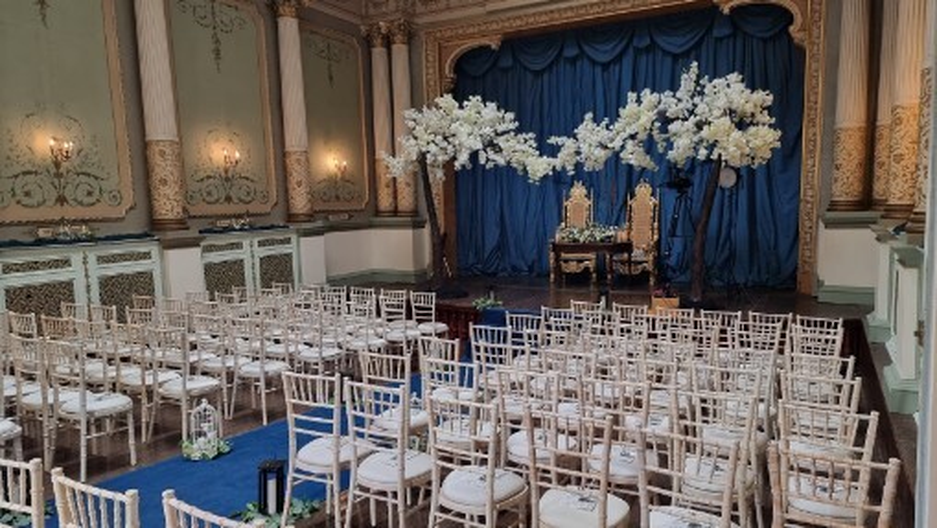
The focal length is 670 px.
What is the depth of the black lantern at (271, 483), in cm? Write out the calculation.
Opposite edges: (271, 458), (270, 515)
Physical size ~ 32.0 cm
Apparent size = sqrt((271 - 270)**2 + (515 - 458)**2) = 57 px
Depth = focal length * physical size / apparent size = 670 * 32.0 / 57 = 376.1 cm
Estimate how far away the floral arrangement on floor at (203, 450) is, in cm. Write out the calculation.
Opposite edges: (181, 450), (231, 450)
Physical size ~ 35.6 cm
Apparent size = 231 - 181 = 50 px
Depth = focal length * physical size / apparent size = 670 * 35.6 / 50 = 477.0 cm
